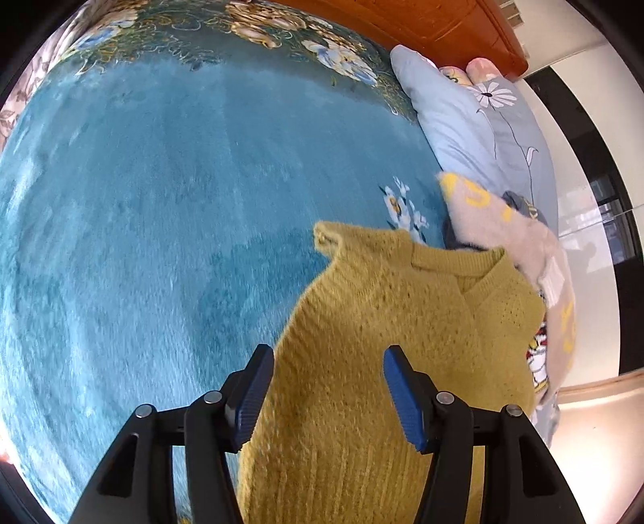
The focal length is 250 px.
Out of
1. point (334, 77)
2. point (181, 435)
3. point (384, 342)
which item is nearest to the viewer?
point (181, 435)

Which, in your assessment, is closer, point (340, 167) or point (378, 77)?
point (340, 167)

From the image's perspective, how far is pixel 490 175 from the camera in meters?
0.418

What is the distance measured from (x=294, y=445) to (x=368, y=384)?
74 mm

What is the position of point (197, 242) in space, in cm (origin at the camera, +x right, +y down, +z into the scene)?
(-9.2, -2.8, 15.9)

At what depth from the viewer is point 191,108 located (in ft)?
0.571

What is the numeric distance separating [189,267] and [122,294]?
0.053 metres

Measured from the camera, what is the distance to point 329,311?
0.179 meters

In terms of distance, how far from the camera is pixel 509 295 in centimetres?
25.7

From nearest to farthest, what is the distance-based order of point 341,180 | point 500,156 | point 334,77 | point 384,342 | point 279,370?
point 279,370
point 384,342
point 341,180
point 334,77
point 500,156

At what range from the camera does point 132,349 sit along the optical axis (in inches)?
4.63

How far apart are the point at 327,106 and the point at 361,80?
0.666ft

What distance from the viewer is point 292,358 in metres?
0.159

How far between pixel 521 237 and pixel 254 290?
36.7cm

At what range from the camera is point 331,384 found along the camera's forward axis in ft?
0.551

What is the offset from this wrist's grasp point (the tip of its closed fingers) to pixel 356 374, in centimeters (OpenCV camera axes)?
(2.4, 3.6, 4.6)

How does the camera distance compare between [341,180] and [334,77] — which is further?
[334,77]

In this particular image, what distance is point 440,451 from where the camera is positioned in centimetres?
5.1

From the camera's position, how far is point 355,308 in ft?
0.611

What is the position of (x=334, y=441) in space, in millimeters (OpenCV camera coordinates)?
(7, 118, 154)

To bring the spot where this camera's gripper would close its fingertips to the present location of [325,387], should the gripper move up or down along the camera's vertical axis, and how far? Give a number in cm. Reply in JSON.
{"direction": "down", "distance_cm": 4.1}

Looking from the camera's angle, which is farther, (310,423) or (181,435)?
(310,423)

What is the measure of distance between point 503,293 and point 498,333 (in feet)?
0.176

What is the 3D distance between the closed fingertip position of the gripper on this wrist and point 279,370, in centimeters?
4.3

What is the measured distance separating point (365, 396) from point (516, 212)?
371 millimetres

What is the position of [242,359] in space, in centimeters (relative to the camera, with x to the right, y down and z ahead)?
(-5.7, 5.4, 15.7)

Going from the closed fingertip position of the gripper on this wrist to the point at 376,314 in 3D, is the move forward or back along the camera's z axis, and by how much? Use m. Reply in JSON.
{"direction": "forward", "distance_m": 0.061}
